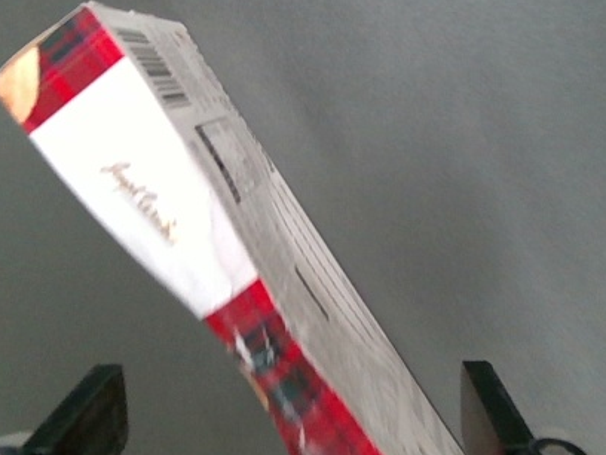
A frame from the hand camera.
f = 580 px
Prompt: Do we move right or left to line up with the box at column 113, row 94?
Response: Left

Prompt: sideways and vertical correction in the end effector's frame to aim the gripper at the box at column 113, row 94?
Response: 48 mm left and 76 mm up

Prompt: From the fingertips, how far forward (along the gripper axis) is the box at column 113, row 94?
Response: 9 mm

